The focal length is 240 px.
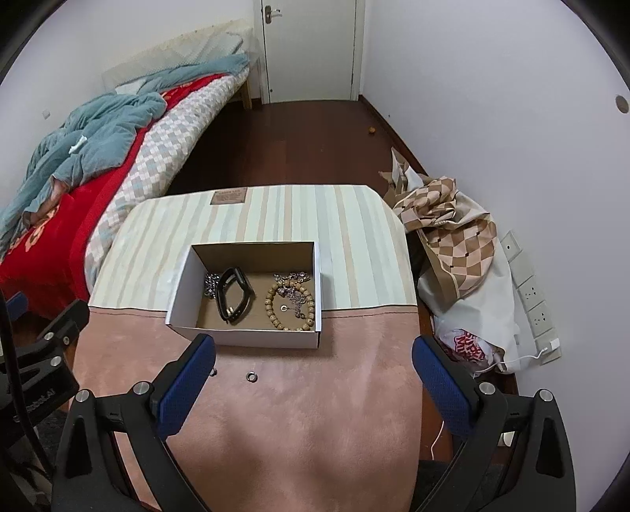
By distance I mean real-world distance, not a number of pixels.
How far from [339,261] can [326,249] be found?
30 millimetres

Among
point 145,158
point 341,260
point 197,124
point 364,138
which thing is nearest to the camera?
point 341,260

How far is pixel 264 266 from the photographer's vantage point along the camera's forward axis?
0.35 metres

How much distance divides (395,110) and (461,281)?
1.34 metres

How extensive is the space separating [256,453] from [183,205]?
47.6 cm

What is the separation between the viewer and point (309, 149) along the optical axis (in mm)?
1395

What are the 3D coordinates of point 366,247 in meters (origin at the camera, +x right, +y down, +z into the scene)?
(0.087, -0.033, 0.393)

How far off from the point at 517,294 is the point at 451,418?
0.81 metres

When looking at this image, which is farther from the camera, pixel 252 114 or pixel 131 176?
pixel 252 114

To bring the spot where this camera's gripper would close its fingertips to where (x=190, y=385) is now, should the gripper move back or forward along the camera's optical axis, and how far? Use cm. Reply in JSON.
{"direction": "back", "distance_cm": 5.3}

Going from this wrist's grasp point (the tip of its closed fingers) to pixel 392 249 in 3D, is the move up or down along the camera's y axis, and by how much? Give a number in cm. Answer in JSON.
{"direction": "up", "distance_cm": 6.7}

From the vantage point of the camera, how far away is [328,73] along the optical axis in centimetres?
171.4

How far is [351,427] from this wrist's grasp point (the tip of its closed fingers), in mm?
202

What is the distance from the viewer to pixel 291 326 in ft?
1.05

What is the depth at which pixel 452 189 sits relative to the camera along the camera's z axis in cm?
69.3

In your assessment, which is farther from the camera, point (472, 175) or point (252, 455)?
point (472, 175)

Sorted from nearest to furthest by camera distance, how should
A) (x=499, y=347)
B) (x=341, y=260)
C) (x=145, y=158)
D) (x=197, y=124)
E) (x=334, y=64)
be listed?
(x=341, y=260) < (x=499, y=347) < (x=145, y=158) < (x=197, y=124) < (x=334, y=64)

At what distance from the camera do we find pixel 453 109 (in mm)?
760

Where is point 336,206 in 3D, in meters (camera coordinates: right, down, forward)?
(0.042, -0.114, 0.443)

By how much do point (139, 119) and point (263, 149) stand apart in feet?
2.94

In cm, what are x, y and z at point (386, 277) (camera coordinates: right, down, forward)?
(11.2, 1.5, 36.3)

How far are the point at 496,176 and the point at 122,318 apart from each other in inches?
43.52

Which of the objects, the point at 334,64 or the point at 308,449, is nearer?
the point at 308,449

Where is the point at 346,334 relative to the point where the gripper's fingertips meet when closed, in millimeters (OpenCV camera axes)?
(43, 52, 186)

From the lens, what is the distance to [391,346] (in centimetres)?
30.5

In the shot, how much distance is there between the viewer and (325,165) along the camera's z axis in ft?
4.23

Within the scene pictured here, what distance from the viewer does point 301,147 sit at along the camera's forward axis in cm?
140.1
